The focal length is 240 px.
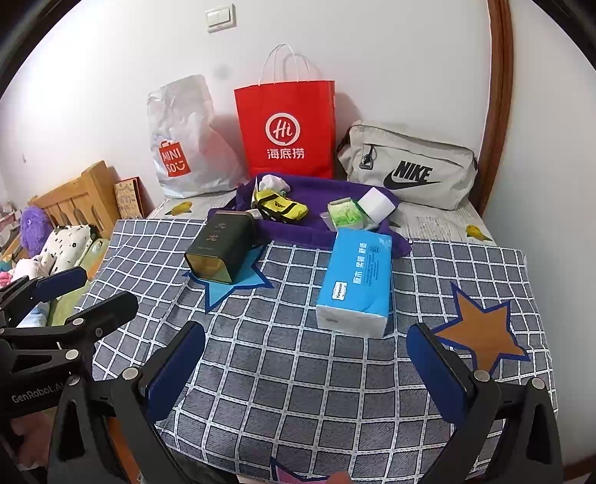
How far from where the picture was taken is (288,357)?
272 millimetres

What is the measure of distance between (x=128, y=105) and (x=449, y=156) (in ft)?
3.47

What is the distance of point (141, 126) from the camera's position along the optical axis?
26.09 inches

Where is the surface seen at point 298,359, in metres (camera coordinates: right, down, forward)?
(0.000, 0.146, 0.269)

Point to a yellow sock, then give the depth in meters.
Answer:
[280,207], 0.475 meters

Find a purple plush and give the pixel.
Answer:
[34, 228]

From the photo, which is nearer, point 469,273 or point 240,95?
point 469,273

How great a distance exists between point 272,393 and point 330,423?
0.253 ft

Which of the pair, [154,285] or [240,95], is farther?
[240,95]

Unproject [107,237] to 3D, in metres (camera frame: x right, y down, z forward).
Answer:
(-0.926, -0.039, 0.877)

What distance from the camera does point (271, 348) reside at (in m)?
0.28

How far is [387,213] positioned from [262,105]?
1.244 feet

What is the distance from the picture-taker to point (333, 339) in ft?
0.94

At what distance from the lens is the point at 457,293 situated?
320mm

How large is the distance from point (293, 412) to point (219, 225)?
1.025ft

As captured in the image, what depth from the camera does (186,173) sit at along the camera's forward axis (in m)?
0.54

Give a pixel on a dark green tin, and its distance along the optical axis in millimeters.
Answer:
[220,247], 351 millimeters

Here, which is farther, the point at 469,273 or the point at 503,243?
the point at 503,243

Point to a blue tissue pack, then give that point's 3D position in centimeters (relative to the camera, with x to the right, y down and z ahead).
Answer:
(359,278), at (7.7, 4.6, 29.0)

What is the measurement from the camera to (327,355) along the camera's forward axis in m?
0.27

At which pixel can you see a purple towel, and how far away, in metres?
[301,232], 0.415 metres

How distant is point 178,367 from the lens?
2.98 inches

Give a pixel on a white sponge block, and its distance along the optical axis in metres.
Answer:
(376, 203), 0.424 metres
